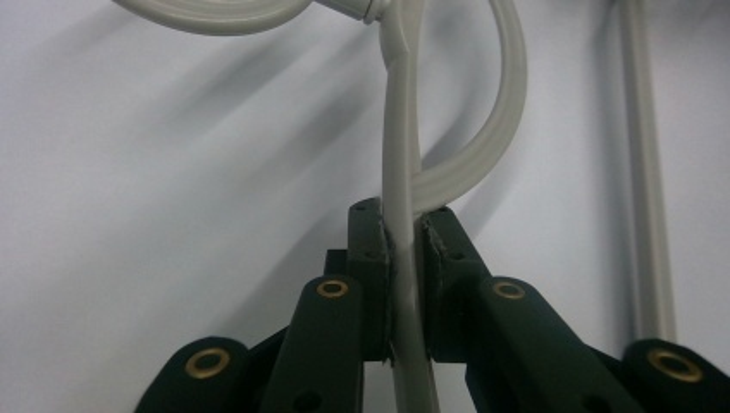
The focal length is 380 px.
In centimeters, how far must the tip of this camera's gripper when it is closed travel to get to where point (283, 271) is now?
3.8

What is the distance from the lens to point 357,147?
0.450ft

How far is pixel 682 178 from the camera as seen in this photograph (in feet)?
0.477

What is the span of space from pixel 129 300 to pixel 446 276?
0.314ft

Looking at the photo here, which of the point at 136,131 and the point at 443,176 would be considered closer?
the point at 443,176

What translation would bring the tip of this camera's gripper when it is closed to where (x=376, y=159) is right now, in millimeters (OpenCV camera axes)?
(-6, -25, 22)

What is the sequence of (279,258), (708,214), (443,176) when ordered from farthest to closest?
(708,214)
(279,258)
(443,176)

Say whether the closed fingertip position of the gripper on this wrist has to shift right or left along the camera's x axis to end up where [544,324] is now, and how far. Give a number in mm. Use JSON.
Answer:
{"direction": "right", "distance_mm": 20}

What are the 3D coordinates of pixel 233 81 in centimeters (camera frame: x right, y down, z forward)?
(-5.0, -4.8, 14.2)

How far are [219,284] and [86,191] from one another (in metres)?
0.055

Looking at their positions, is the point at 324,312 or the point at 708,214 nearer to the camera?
the point at 324,312

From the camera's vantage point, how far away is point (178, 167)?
128 millimetres

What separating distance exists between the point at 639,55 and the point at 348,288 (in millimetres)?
175

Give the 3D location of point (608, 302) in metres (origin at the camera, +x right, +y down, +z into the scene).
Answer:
(0.079, 0.031, 0.120)

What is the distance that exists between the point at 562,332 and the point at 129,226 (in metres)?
0.124

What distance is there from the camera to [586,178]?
0.465ft

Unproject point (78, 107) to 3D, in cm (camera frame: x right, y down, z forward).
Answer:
(-10.3, -3.6, 13.3)

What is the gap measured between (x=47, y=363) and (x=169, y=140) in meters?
0.076

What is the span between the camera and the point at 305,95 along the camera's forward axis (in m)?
0.143

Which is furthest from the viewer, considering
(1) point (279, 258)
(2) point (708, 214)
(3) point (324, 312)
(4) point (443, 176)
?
(2) point (708, 214)

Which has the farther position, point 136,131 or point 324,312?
point 136,131

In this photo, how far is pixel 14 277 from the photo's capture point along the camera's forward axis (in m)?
0.111

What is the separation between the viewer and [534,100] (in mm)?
152

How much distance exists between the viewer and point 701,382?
0.053 meters

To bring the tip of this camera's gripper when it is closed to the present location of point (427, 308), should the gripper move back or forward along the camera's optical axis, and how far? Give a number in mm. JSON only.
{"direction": "back", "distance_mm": 32}

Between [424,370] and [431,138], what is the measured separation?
0.267 ft

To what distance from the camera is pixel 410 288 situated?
8.3cm
